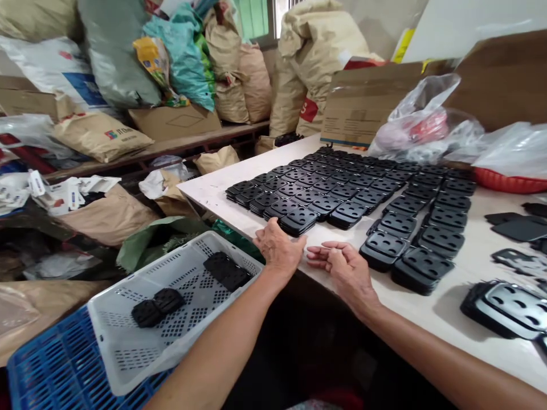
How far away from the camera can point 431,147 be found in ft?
2.09

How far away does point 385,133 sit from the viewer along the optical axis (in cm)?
62.4

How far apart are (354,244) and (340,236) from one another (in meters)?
0.04

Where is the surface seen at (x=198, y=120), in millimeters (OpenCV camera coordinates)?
(-603, -901, 1410)

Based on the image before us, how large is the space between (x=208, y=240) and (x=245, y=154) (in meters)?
1.66

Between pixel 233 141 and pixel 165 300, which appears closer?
pixel 165 300

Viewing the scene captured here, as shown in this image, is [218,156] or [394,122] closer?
[394,122]

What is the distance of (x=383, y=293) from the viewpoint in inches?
12.81

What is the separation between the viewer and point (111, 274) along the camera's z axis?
1.28m

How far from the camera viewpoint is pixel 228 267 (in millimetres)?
664

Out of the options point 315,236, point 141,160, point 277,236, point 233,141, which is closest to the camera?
point 277,236

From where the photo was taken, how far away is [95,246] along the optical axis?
3.276 ft

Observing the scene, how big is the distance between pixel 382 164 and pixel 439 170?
6.66 inches

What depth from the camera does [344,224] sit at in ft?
1.47

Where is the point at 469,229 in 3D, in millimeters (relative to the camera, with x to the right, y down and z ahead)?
(466, 78, 451)

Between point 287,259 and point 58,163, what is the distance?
66.51 inches

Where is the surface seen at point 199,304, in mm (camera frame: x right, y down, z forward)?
(-254, 454, 599)

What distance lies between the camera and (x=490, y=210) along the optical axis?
517 mm

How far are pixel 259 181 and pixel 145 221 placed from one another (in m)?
1.05

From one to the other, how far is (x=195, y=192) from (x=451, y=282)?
2.412ft

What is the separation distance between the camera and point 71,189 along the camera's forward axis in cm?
88.2

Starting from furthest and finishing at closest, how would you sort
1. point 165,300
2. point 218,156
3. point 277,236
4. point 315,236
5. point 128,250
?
point 218,156 → point 128,250 → point 165,300 → point 315,236 → point 277,236

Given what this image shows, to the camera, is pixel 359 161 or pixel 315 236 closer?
pixel 315 236
